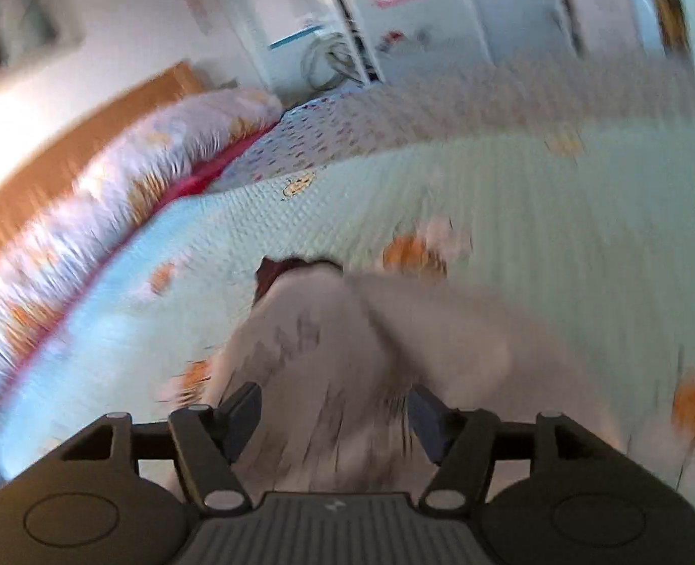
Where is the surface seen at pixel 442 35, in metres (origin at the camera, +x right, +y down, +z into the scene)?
(0.559, -1.454, 1.813)

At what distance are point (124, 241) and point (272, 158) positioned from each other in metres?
0.538

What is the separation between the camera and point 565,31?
1519 mm

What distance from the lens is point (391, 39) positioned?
192.5cm

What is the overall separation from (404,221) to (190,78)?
166.2 centimetres

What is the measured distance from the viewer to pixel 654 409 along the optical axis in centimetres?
21.9

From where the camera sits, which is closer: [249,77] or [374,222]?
[374,222]

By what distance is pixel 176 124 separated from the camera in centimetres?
112.7

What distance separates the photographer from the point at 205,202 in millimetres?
1073

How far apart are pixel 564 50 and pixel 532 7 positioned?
0.307m

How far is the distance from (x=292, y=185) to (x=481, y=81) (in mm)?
711

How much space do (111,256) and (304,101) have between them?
74.53 inches

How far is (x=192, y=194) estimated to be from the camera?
118.1cm

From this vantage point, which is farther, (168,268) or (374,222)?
(168,268)

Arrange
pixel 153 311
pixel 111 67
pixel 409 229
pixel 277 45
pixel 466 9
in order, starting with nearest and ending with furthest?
pixel 409 229, pixel 153 311, pixel 111 67, pixel 466 9, pixel 277 45

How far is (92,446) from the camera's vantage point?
0.227ft

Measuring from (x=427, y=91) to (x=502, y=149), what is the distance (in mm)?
615

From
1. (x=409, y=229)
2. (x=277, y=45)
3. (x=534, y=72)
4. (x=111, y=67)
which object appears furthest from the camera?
(x=277, y=45)

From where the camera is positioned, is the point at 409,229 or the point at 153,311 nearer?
the point at 409,229

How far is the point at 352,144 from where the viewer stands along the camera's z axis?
958mm

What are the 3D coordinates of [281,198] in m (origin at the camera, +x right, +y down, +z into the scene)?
(-0.150, -0.194, 0.838)

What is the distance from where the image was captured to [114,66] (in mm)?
1340

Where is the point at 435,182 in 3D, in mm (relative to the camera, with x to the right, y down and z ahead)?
(152, -174, 624)
